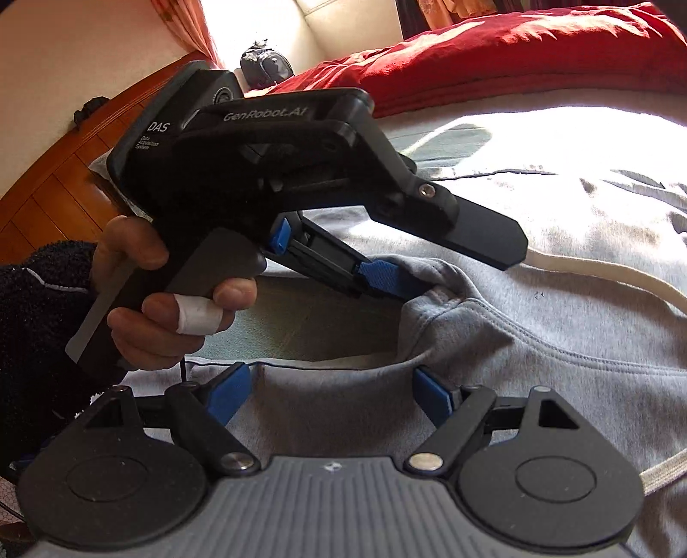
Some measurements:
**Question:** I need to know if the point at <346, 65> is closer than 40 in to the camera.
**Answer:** yes

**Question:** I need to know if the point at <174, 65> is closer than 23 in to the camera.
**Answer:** no

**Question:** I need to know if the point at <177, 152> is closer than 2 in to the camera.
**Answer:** no

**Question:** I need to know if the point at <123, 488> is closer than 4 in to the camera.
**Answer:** yes

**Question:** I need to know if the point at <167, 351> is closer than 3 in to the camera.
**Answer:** no

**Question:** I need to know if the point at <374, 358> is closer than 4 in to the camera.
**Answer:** no

